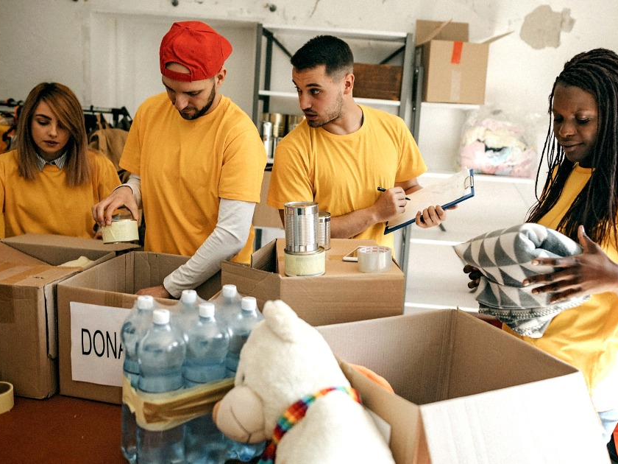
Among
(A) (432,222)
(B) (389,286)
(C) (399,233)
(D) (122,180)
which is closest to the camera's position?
(B) (389,286)

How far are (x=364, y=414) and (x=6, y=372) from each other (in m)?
0.86

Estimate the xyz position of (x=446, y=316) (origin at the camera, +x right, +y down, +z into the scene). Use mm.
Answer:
(280, 172, 1079)

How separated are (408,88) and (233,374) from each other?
8.86 ft

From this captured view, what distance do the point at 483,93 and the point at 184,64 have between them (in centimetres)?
205

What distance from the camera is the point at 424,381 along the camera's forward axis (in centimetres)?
109

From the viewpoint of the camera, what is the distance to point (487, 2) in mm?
3302

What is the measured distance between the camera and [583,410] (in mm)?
747

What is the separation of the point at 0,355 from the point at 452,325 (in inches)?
37.7

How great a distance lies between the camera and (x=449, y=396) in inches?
43.6

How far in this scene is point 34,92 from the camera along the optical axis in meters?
2.04

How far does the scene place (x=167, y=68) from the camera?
4.97ft

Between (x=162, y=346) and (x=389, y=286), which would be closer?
(x=162, y=346)

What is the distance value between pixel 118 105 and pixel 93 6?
61 centimetres

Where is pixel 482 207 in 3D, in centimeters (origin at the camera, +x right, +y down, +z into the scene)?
(120, -17, 366)

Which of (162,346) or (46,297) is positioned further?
(46,297)

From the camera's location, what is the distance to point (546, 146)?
136 cm

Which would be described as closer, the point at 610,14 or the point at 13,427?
the point at 13,427

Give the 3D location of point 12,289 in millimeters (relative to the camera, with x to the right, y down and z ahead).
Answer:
(-608, 117, 1135)

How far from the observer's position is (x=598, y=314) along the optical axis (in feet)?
3.51

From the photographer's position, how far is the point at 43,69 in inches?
140

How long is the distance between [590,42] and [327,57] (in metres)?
2.47

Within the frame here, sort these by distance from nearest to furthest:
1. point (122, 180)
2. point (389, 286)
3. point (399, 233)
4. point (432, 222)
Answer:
point (389, 286), point (432, 222), point (122, 180), point (399, 233)
